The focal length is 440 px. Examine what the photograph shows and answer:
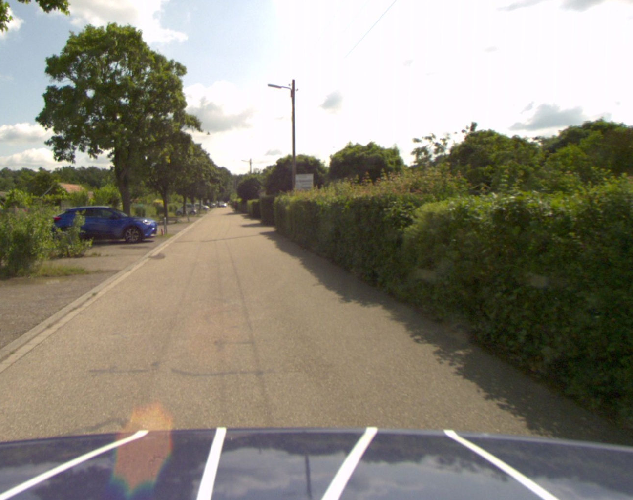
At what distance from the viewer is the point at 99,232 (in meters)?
16.2

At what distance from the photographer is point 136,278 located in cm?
969

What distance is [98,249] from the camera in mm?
15235

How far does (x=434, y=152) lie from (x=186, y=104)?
10.6 m

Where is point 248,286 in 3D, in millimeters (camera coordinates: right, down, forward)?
(-1373, 700, 8595)

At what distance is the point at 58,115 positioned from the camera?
16.2 m

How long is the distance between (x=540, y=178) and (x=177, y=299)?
1454cm

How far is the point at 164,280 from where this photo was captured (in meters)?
9.42

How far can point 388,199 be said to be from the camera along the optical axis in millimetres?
8122

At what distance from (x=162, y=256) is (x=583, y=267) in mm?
11925

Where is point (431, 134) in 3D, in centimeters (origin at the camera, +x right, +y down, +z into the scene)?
(428, -457, 1844)

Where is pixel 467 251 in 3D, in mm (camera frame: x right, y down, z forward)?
(1716, -11, 5874)

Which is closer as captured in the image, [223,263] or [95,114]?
[223,263]

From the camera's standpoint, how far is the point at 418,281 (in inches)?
266

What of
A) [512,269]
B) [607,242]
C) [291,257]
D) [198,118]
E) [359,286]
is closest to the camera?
[607,242]

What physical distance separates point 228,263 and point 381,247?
5180 millimetres

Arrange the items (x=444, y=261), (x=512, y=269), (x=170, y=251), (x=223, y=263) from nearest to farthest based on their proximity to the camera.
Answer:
(x=512, y=269) < (x=444, y=261) < (x=223, y=263) < (x=170, y=251)

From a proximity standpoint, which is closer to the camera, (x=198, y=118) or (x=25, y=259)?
(x=25, y=259)

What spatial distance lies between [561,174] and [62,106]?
19.6 meters

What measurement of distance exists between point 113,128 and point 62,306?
36.8 ft

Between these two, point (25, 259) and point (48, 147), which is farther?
point (48, 147)

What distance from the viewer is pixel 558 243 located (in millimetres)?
4221

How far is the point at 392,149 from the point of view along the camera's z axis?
27587mm
